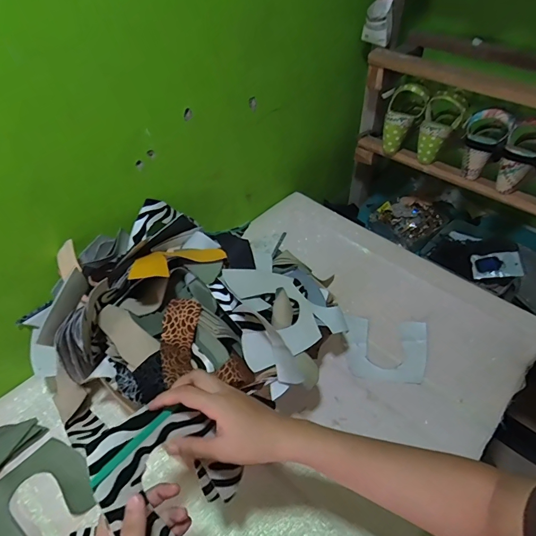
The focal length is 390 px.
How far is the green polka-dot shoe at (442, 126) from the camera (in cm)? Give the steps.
Opposite edges: (453, 91), (425, 165)
Real size parallel to the image plane ≈ 17.1 cm
Size in the image = √((453 − 425)² + (165 − 91)²) = 79 px
Distance = focal length × real size / size in the image = 390 × 17.1 / 79 = 84.4 cm
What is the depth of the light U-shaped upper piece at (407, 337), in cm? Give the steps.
Opposite edges: (347, 350), (427, 350)
Real size parallel to the image plane ≈ 14.1 cm
Size in the image = 427 − 347 = 80 px
Distance = focal length × real size / size in the image = 390 × 14.1 / 80 = 68.7 cm
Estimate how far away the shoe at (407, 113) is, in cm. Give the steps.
Opposite edges: (425, 87), (383, 151)
Real size parallel to the image plane ≈ 17.0 cm
Size in the image = √((425 − 383)² + (151 − 87)²) = 77 px
Distance = focal length × real size / size in the image = 390 × 17.0 / 77 = 86.1 cm
